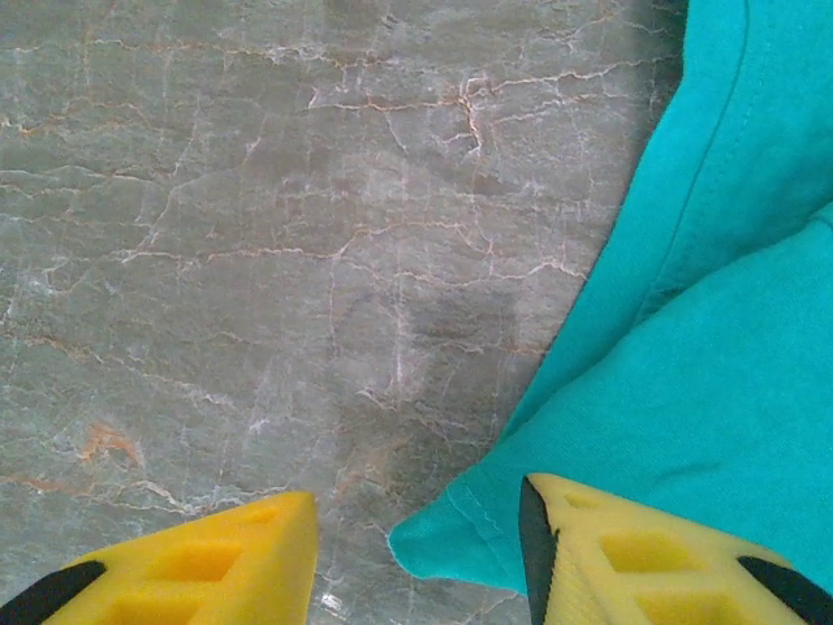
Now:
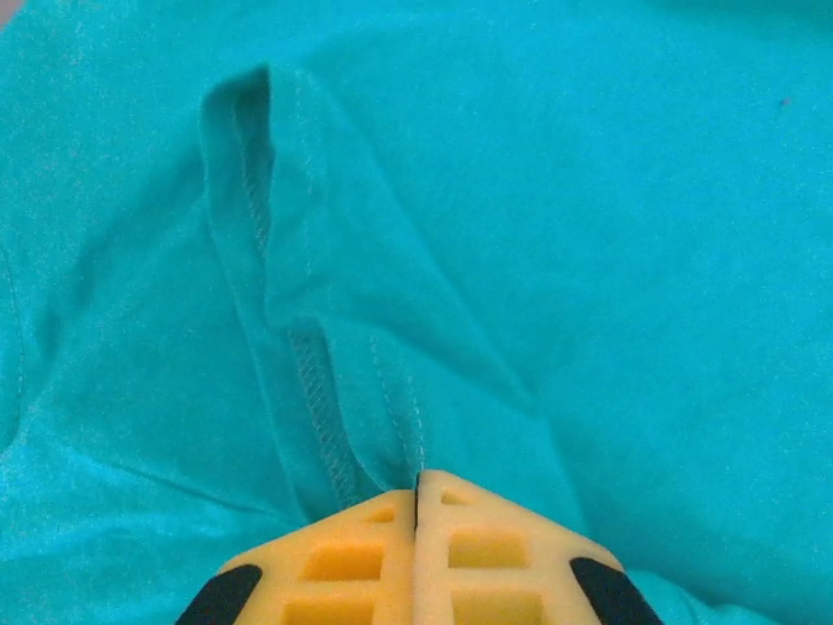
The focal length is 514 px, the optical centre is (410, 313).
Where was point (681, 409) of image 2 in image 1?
out of view
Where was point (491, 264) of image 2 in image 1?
out of view
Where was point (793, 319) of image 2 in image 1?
out of view
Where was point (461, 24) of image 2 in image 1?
out of view
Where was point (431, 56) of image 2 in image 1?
out of view
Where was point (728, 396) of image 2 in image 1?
out of view
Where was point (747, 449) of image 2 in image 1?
out of view
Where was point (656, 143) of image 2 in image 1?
out of view
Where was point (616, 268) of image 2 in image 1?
out of view
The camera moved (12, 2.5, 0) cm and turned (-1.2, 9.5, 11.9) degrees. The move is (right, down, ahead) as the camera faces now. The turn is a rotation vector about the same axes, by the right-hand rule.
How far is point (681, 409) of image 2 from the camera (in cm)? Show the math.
Same point in image 1: out of view, so can't triangulate
Depth by eye ≈ 14.9 cm
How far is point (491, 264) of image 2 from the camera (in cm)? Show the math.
Same point in image 1: out of view, so can't triangulate
Depth by eye ≈ 14.6 cm
